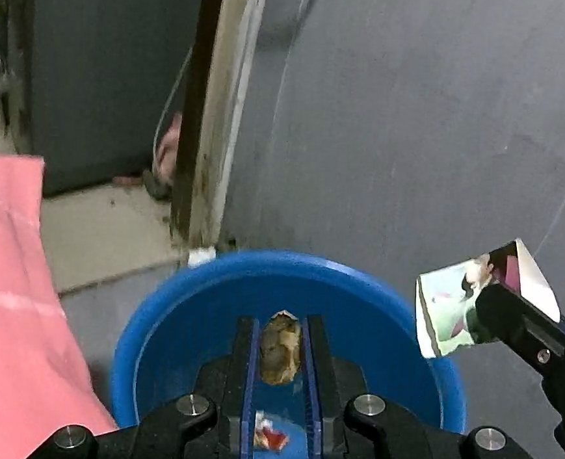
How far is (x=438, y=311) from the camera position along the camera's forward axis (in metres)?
0.152

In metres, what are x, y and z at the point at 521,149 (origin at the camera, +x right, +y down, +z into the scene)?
(0.332, -0.111, 0.476)

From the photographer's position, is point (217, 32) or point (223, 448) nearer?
point (223, 448)

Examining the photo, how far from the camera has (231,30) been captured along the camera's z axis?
0.707m

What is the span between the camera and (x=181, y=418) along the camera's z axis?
0.244ft

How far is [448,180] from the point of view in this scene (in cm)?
58.0

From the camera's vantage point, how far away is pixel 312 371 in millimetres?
94

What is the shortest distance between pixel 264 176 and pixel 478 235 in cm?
52.8

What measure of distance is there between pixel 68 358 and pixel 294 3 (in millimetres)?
767

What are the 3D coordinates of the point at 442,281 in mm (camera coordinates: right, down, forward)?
(67, 22, 157)

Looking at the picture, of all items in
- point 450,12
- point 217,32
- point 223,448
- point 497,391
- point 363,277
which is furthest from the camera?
point 217,32

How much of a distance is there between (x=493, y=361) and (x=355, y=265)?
1.075ft

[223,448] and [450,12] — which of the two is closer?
[223,448]

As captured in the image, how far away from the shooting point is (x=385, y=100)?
637mm

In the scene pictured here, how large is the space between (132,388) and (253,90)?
2.238 ft

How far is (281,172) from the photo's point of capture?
0.888 meters

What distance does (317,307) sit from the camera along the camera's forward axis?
39.1 centimetres

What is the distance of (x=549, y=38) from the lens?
0.398m

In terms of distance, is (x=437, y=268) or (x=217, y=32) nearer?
(x=437, y=268)

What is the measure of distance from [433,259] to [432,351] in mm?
521

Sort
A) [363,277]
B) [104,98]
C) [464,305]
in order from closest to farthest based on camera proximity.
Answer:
[464,305] → [363,277] → [104,98]

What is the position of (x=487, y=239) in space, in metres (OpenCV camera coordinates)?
(0.310, 0.016, 0.546)

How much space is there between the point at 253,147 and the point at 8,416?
2.682 ft
